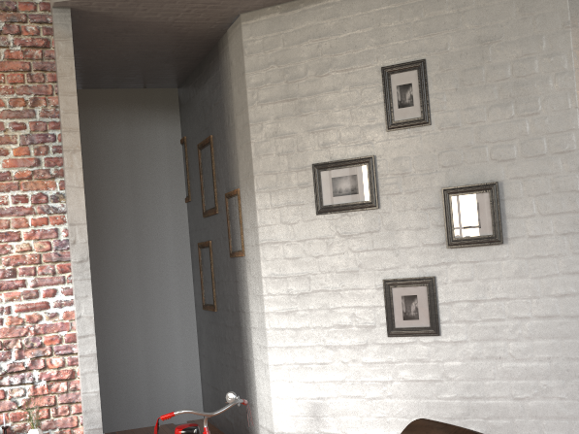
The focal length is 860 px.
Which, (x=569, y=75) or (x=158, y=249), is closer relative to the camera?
(x=569, y=75)

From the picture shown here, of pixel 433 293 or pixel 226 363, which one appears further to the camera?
pixel 226 363

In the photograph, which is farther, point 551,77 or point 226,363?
point 226,363

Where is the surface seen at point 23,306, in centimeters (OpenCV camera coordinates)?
(-156, 53, 513)

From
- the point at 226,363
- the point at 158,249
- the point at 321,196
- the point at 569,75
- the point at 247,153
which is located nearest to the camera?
the point at 569,75

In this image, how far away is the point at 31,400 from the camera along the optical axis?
5111 millimetres

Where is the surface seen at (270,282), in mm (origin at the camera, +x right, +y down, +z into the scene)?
(-122, 413, 5456)

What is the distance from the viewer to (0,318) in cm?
509

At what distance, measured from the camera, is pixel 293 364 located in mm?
5370

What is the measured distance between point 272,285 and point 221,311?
136 cm

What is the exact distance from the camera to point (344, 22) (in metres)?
5.18

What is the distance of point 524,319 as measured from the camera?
15.2ft

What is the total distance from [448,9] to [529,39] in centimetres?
51

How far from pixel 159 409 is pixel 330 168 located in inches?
132

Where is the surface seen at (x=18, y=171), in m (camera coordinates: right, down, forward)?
(-1.60, -0.27, 5.18)

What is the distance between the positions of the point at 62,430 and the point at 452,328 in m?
2.38

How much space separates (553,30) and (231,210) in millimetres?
2647

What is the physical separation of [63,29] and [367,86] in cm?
183

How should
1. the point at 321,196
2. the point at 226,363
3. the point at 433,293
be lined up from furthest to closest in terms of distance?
the point at 226,363, the point at 321,196, the point at 433,293

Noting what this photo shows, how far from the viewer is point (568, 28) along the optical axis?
4504mm

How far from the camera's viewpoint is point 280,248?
542cm

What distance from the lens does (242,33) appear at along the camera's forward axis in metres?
5.56

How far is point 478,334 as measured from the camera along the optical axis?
15.6 feet
